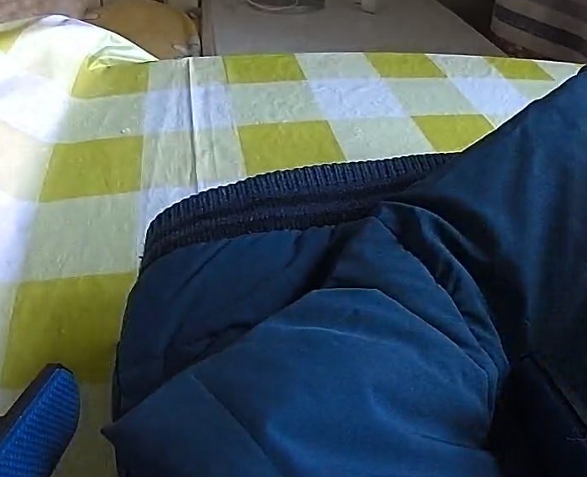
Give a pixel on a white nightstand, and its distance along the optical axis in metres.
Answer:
(341, 23), 0.859 metres

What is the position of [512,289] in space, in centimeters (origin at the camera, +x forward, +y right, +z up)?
(12.1, 5.5, -1.3)

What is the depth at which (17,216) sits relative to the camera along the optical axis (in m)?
0.237

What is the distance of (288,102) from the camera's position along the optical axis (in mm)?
338

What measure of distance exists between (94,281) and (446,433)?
0.167 m

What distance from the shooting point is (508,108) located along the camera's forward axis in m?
0.360

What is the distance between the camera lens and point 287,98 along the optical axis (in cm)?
34.2

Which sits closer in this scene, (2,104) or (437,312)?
(437,312)

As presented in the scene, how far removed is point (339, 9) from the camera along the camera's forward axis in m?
0.910

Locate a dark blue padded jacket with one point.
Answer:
(583, 257)

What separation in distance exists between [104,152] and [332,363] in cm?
23.7

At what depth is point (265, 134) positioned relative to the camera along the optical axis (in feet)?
1.010

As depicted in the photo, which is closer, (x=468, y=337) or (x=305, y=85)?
(x=468, y=337)

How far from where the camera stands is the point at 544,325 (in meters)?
0.122

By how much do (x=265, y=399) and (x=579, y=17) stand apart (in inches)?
38.88

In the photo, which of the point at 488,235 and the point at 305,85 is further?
the point at 305,85

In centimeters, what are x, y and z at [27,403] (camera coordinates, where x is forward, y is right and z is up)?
(8.9, -5.3, -3.3)

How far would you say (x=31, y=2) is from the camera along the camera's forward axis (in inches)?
28.24

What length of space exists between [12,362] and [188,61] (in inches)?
10.94
